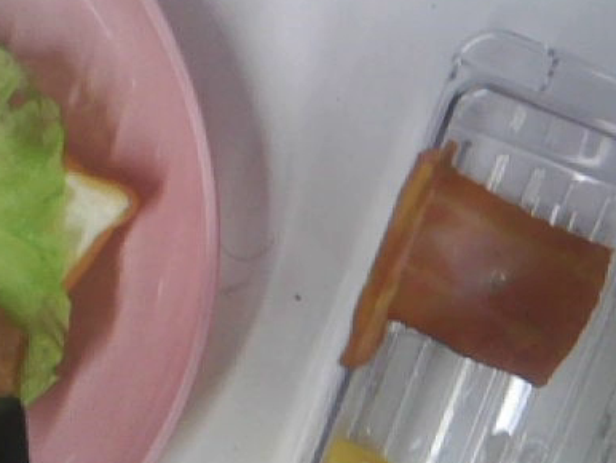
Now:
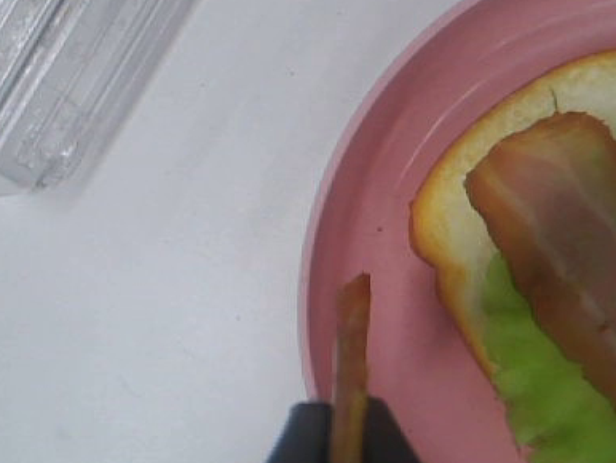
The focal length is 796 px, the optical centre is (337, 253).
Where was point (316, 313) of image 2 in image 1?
out of view
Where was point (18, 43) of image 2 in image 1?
out of view
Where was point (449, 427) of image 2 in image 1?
out of view
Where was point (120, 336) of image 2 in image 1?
out of view
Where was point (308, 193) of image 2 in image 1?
out of view
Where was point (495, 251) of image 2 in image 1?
out of view
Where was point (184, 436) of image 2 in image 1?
out of view
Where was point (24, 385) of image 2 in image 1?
out of view
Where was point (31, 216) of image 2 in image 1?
out of view
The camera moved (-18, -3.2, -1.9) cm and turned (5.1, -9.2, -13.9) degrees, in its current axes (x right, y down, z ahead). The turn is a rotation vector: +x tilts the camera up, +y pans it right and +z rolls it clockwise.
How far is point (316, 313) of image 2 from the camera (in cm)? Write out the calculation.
Match in image 1: out of view, so can't triangulate
Estimated depth ≈ 23.2 cm
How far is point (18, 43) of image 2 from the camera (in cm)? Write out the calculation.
Match in image 1: out of view, so can't triangulate
Estimated depth ≈ 27.0 cm
